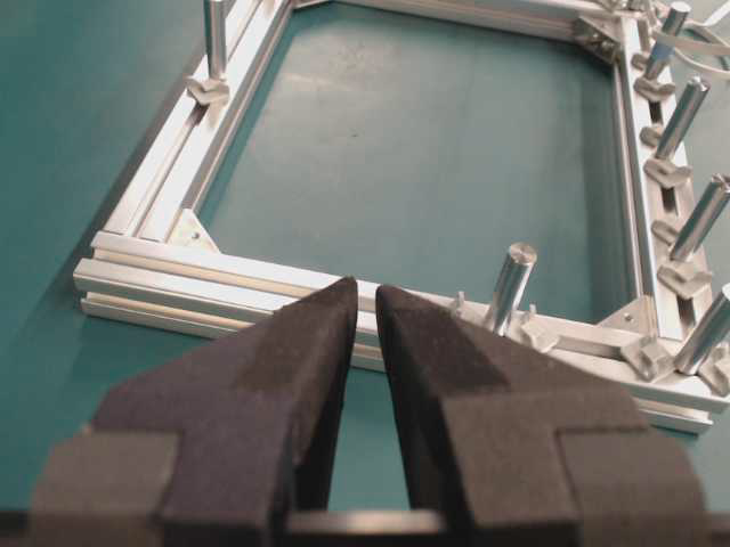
From where the picture was taken, the spot at 593,516 is about 6.7cm away.
The estimated distance from the spot at 574,97 to the spot at 593,516 is 49.6cm.
Of the spot at 514,445 and the spot at 332,271, the one in front from the camera's view is the spot at 514,445.
The camera is separated from the spot at 569,239 by 42.3cm.
Given the spot at 171,480 and the spot at 574,97, the farther one from the lens is the spot at 574,97.
Seen from the camera, the spot at 591,501 lies at a depth of 6.8cm.
Straight-line distance, the spot at 171,480 to the spot at 569,239: 38.2cm.
The distance separating the spot at 591,501 and the spot at 332,271 is roughly 32.3cm.
